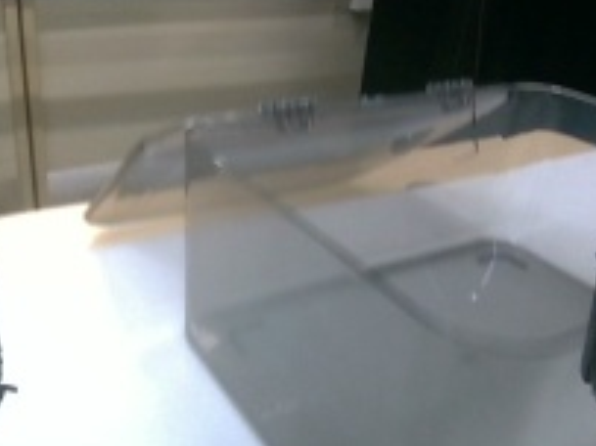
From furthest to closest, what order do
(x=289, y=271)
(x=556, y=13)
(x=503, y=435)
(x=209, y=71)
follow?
(x=209, y=71)
(x=556, y=13)
(x=289, y=271)
(x=503, y=435)

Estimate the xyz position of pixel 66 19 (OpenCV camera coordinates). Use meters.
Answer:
(-0.502, -0.442, 1.331)

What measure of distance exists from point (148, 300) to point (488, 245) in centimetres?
21.4

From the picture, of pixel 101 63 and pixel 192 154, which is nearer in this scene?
pixel 192 154

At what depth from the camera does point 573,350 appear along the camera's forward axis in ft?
0.526

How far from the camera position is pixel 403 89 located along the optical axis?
151.4 cm

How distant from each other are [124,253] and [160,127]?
50.66 inches

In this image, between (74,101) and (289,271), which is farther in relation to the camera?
(74,101)

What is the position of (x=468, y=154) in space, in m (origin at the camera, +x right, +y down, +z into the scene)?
(0.096, -0.040, 0.380)

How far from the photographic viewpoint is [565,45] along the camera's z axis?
1.414 m

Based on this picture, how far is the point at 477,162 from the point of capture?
388 mm

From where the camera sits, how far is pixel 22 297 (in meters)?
0.301

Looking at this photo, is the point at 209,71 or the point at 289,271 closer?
the point at 289,271

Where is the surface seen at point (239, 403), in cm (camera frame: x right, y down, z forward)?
(-2.4, 7.2, 25.3)

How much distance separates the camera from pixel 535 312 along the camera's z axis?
13.67 inches

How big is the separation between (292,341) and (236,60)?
1491 mm

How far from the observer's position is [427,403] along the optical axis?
0.165 m

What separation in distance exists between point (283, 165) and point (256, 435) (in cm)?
12.8

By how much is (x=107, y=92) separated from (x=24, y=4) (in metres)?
0.270

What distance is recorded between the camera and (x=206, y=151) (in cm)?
23.2

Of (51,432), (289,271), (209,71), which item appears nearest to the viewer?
(289,271)

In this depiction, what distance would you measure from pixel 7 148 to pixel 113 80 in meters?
0.288

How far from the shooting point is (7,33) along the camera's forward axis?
1258 millimetres
